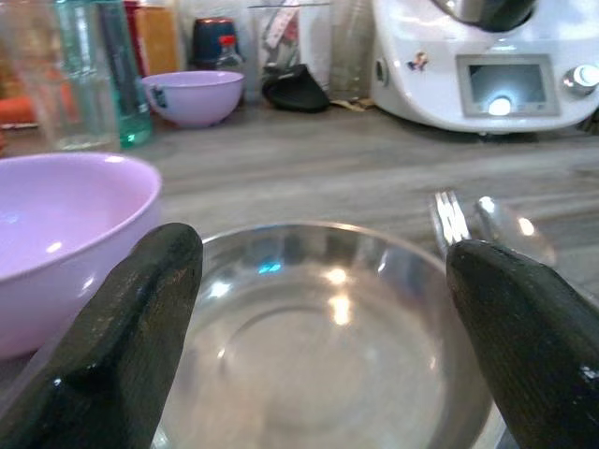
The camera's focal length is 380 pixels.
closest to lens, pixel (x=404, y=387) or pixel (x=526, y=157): Pixel (x=404, y=387)
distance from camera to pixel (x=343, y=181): 0.376 m
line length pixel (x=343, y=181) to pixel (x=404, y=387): 0.241 m
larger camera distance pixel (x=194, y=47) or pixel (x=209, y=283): Pixel (x=194, y=47)
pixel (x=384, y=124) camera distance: 0.552 m
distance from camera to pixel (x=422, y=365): 0.168 m
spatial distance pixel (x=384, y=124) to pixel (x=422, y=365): 0.441 m
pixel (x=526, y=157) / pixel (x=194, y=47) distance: 0.517 m
